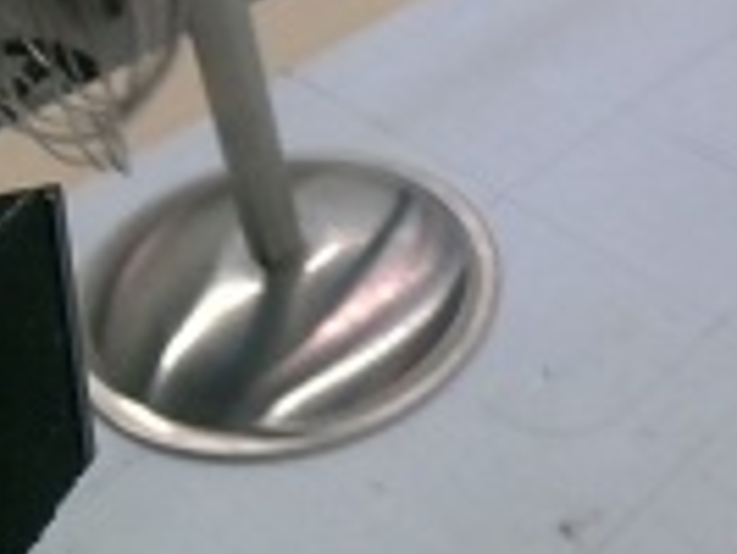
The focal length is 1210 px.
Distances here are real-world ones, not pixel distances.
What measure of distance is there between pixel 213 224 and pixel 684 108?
193mm

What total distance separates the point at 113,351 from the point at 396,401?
0.096m

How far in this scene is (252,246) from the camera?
414 mm

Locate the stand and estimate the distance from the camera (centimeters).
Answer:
[290,301], 41.2 centimeters

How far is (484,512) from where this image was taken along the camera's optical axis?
1.156 ft

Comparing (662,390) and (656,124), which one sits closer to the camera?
(662,390)

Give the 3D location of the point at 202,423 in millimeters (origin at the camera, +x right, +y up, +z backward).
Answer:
(-49, -44, -385)

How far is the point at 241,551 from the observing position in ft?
1.164

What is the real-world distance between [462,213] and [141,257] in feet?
0.376

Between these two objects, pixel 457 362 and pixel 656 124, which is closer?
pixel 457 362

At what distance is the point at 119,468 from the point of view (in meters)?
0.383

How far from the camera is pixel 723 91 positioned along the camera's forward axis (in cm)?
48.2

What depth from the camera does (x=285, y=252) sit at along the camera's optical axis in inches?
16.42

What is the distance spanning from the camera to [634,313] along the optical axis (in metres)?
0.399

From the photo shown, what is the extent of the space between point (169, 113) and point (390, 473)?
216 mm

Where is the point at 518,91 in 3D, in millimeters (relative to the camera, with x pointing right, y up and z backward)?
(63, 78, -497)

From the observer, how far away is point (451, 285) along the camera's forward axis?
16.34 inches

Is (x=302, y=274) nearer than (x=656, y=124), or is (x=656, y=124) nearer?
(x=302, y=274)
